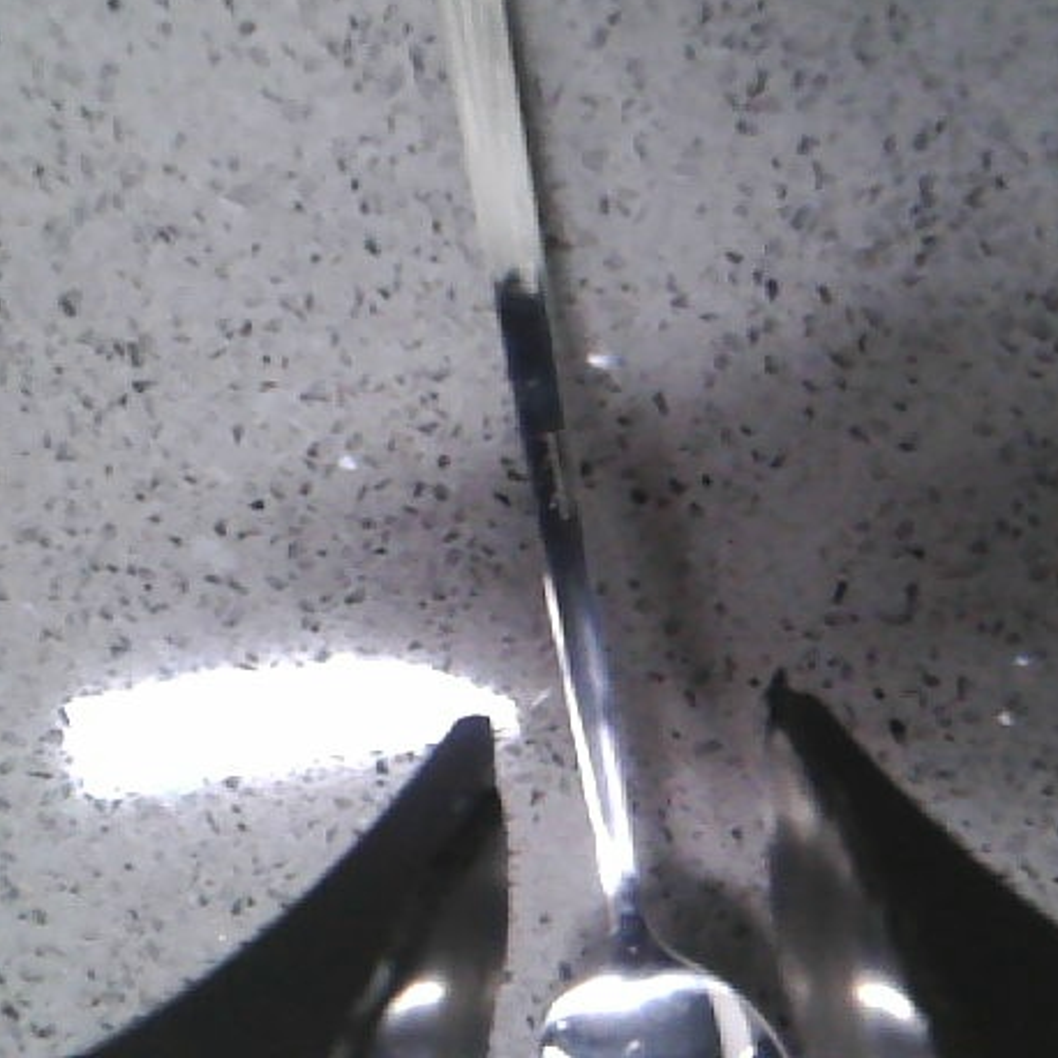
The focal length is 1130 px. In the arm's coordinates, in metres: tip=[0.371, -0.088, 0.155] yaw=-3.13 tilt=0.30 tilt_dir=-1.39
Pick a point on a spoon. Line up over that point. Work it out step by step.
Spoon: at (650, 1006)
Spot straight below the gripper: (656, 682)
Gap right in the image ≈ -0.002 m
Gap up in the image ≈ -0.046 m
Image right, in the arm's axes = (cos(yaw), sin(yaw)) = (cos(-3.13), sin(-3.13)) = (-1.000, -0.012)
Image up, in the arm's axes = (-sin(yaw), cos(yaw)) = (0.012, -1.000)
Move = gap right × image right + gap up × image up = -0.002 × (-1.000, -0.012) + (-0.046) × (0.012, -1.000) = (0.001, 0.046) m
New position = tip + move = (0.371, -0.088) + (0.001, 0.046) = (0.372, -0.042) m
Length of the move = √(0.001² + 0.046²) = 0.046 m
Lined up already (within 0.02 m)? 0.046 ≥ 0.02, so no
